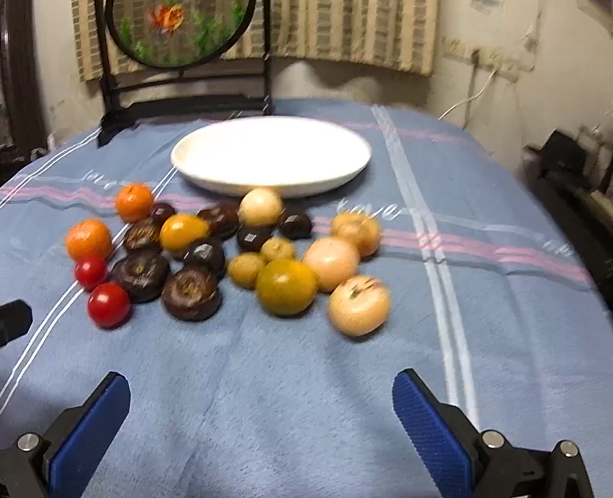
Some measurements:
pixel x=116, y=30–pixel x=180, y=61 distance (centimeters): 16.5
pixel x=99, y=78 distance from pixel x=69, y=476 (centimeters): 161.1
distance from pixel x=266, y=427 to pixel x=442, y=184 (centimeters): 35.8
farther target (pixel x=69, y=476, pixel x=99, y=78): pixel x=99, y=78
pixel x=442, y=184 depth value (centimeters): 38.4
nearest pick (pixel x=266, y=427, pixel x=116, y=30): pixel x=266, y=427
